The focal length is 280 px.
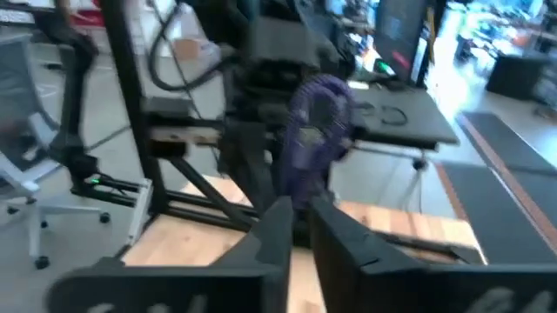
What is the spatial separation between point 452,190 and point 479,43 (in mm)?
3590

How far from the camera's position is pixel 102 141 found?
8.140 ft

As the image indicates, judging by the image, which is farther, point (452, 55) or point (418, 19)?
point (452, 55)

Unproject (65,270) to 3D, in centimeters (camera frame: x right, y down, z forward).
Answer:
(-107.1, 57.7, 142.0)

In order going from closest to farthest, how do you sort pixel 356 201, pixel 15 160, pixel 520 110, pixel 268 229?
pixel 268 229
pixel 15 160
pixel 356 201
pixel 520 110

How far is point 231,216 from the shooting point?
65.9 centimetres

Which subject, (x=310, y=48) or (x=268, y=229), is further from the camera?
(x=310, y=48)

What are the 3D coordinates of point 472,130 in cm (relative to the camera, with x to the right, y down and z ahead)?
(219.0, -29.7, 314.0)

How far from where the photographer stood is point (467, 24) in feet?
14.836

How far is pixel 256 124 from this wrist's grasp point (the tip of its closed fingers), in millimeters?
117

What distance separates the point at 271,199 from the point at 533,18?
5.469 meters

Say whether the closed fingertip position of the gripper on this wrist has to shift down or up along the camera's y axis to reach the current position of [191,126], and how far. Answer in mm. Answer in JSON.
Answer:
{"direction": "up", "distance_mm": 42}

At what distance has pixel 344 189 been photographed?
217.0 centimetres

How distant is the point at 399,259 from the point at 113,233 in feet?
6.239

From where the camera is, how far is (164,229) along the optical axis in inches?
26.48

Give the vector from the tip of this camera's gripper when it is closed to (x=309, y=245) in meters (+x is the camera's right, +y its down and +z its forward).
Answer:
(0.063, 0.181, 0.527)

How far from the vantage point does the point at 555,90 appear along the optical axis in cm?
360.3

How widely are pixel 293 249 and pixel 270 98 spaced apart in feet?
1.569

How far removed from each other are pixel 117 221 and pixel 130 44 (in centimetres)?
153.5

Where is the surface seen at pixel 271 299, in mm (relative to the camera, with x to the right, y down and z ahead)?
(-1, 20, 40)

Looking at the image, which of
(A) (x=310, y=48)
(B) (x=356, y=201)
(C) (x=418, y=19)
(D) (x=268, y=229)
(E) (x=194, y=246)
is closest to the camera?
(D) (x=268, y=229)

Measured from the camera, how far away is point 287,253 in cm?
6.5

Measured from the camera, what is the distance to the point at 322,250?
8.6cm

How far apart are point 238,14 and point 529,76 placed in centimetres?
516.3

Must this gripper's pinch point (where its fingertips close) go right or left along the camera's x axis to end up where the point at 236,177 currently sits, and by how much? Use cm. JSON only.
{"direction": "left", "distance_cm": 4.3}

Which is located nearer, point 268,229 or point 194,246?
point 268,229

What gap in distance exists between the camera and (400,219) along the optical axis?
72.0 centimetres
